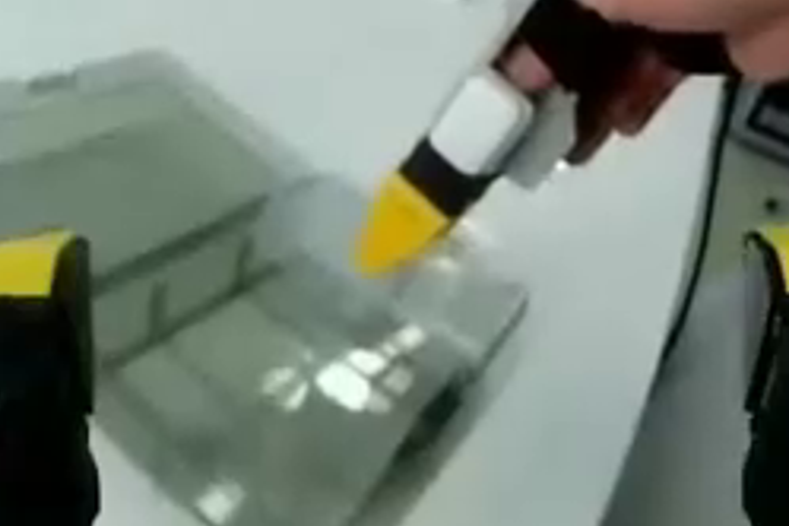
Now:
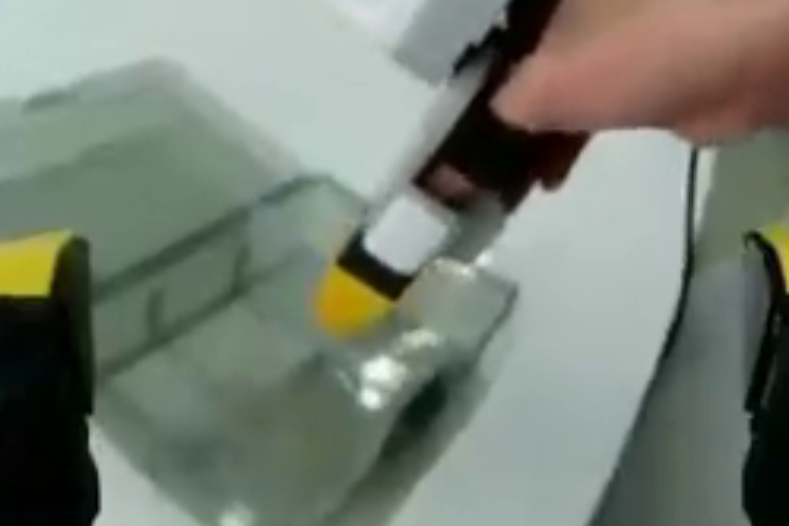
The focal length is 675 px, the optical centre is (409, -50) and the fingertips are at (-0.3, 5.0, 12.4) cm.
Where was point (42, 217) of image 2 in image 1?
[41, 208]
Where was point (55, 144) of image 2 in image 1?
[54, 130]
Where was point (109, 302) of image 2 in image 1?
[110, 295]
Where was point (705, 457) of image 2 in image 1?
[705, 469]
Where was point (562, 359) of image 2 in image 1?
[567, 368]
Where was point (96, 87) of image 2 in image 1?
[95, 75]
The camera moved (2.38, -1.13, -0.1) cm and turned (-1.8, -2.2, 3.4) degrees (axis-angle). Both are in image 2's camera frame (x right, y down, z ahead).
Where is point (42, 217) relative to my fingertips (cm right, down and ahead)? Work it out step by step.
In image 1: (41, 208)
Lens distortion: too large to triangulate
Depth by eye: about 24.1 cm
Right of the camera: about -15.7 cm
Down from the camera: about 11.4 cm
From the fingertips = (right, down, depth) - fingertips = (-15.7, 11.4, 24.1) - (-0.3, 5.0, 12.4) = (-15.4, 6.4, 11.7) cm
Would closing now pinch that exact spot? no
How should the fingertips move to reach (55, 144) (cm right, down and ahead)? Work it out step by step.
In image 1: (54, 130)
Lens distortion: too large to triangulate
Depth by eye: about 28.7 cm
Right of the camera: about -17.3 cm
Down from the camera: about 9.5 cm
From the fingertips = (right, down, depth) - fingertips = (-17.3, 9.5, 28.7) - (-0.3, 5.0, 12.4) = (-17.0, 4.5, 16.3) cm
Would closing now pinch that exact spot? no
